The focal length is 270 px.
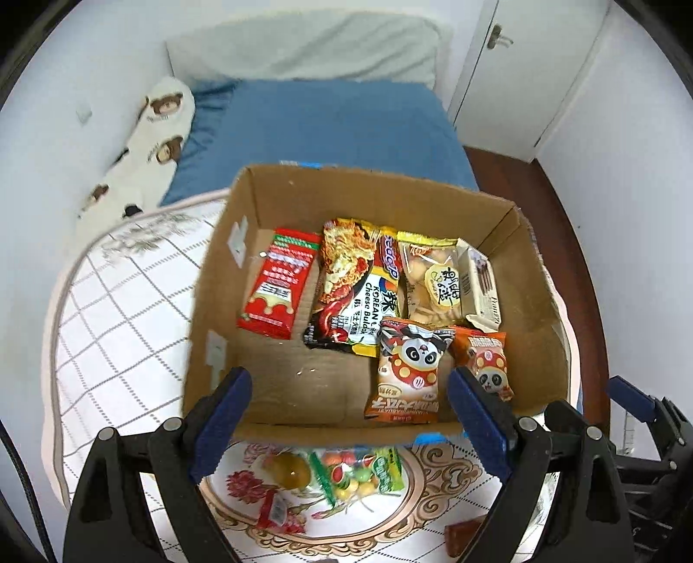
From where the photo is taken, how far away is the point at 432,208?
0.293m

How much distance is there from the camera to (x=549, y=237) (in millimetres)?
1339

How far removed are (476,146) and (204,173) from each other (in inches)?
71.61

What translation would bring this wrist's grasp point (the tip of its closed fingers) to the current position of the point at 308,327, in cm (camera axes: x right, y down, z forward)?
(-4.0, -0.1, 13.2)

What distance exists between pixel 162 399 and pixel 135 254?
19.8cm

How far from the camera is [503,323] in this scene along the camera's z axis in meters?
0.297

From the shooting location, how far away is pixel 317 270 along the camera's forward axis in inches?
12.27

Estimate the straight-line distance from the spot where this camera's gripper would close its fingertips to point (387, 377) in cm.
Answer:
13.2

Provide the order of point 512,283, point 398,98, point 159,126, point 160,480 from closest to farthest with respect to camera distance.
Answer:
point 160,480
point 512,283
point 159,126
point 398,98

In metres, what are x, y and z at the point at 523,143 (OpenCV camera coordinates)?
(1.363, -1.175, 1.493)

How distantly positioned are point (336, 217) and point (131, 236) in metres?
0.314

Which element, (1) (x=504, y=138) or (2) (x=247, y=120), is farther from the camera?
(1) (x=504, y=138)

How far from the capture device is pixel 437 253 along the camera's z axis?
0.298m

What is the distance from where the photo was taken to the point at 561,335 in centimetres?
20.9

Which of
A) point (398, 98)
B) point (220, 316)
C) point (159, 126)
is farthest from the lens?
point (398, 98)

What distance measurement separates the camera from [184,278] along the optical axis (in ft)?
0.896

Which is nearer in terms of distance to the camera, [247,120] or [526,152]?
[247,120]

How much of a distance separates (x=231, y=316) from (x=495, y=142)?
6.970ft

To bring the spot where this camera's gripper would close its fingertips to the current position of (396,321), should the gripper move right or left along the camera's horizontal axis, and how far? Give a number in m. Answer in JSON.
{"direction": "right", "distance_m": 0.048}

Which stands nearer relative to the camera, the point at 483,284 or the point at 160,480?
the point at 160,480

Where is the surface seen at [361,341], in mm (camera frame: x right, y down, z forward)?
(13, 49, 268)

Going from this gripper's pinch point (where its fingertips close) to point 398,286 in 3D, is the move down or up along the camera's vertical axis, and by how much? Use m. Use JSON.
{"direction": "up", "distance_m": 0.043}

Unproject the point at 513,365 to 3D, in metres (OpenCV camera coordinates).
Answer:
(0.197, 0.086, 0.266)

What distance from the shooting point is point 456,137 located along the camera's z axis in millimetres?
950

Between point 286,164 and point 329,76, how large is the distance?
4.337 ft

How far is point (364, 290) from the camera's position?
0.269 meters

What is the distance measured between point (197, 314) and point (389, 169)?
828 millimetres
